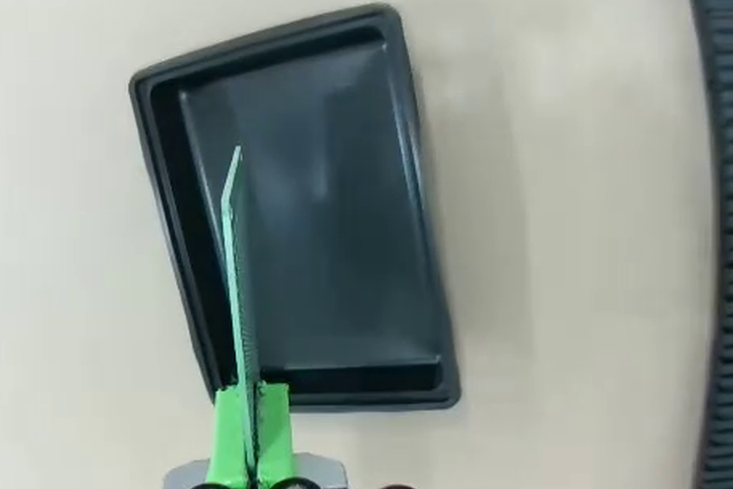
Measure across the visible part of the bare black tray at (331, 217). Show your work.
True size: about 18.6 cm
Edge pixels: (261, 33), (336, 407)
Apparent size = sqrt((336 - 261)^2 + (407 - 33)^2) = 381 px
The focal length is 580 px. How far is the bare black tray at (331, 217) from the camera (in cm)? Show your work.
Depth = focal length * true size / apparent size = 580 * 18.6 / 381 = 28.3 cm
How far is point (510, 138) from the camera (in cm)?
24.8
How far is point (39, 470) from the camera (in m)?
0.451
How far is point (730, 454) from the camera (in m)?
0.227
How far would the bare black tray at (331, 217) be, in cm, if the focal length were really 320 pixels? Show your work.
Depth = focal length * true size / apparent size = 320 * 18.6 / 381 = 15.6 cm
